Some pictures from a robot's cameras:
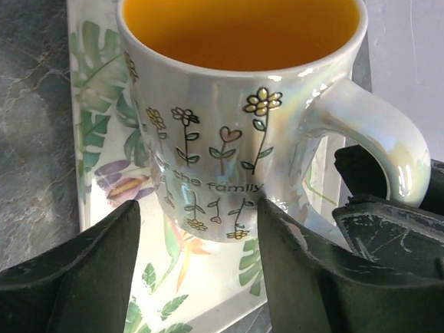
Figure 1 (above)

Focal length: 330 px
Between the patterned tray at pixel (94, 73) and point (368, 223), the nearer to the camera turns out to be point (368, 223).
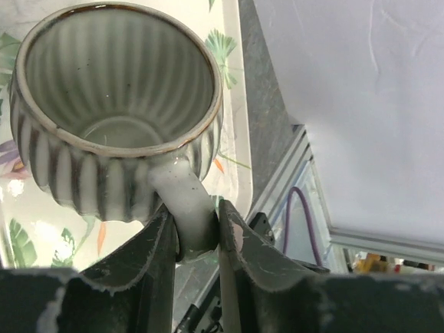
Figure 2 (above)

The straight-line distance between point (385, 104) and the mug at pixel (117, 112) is 452 millimetres.
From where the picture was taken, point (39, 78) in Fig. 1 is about 162 millimetres away.
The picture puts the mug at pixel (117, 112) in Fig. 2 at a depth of 187 millimetres.
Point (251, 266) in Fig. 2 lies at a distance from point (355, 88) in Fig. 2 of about 500 millimetres.
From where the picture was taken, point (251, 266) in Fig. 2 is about 79 millimetres away.
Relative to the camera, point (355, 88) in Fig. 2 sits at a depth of 517 millimetres.
